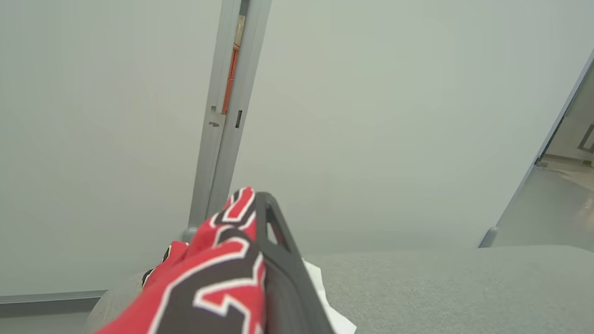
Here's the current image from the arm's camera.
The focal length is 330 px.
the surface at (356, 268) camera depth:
495 mm
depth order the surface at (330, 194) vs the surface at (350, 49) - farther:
the surface at (330, 194)
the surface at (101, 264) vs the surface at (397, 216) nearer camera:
the surface at (101, 264)
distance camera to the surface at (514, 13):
826 mm
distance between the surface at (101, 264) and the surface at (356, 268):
518 mm
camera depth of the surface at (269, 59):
624 mm
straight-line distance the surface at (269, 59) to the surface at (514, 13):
595 mm
